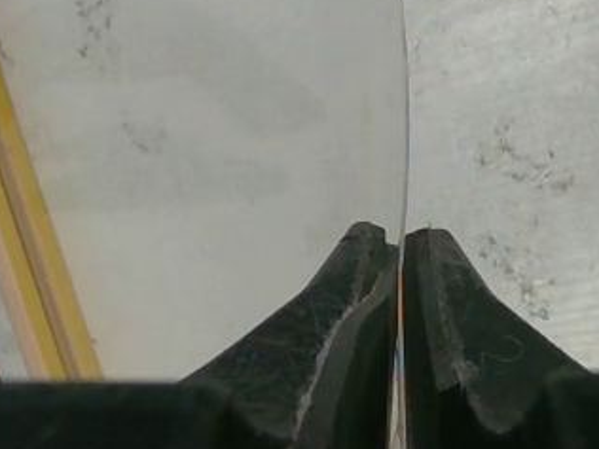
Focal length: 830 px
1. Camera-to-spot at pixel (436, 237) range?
0.128 m.
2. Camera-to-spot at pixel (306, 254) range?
0.282 m.
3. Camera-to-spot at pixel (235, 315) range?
0.311 m.
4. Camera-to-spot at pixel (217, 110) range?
0.293 m.
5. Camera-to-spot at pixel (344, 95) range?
0.255 m.
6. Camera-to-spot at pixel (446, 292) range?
0.105 m.
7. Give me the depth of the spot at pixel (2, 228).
0.384 m.
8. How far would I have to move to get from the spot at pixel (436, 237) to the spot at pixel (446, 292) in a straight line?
0.025 m.
